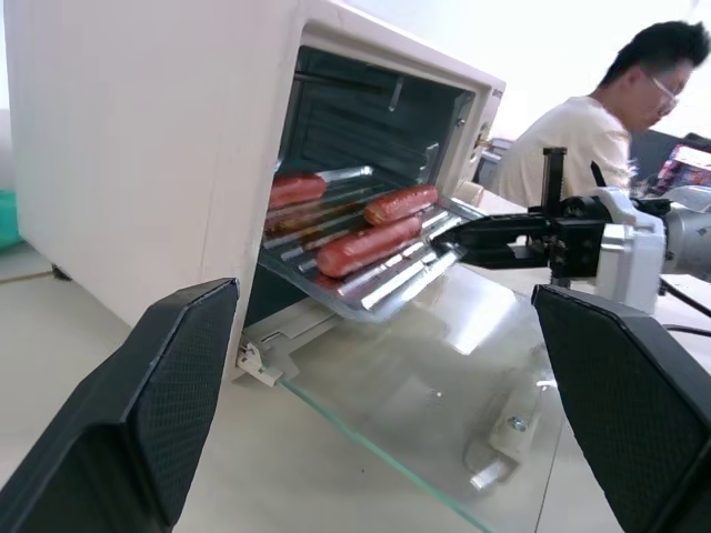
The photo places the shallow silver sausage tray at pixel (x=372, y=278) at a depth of 10.3 inches.
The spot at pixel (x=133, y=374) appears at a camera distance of 2.4 inches.
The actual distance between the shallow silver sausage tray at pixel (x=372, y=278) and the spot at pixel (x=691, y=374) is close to 8.0 inches.
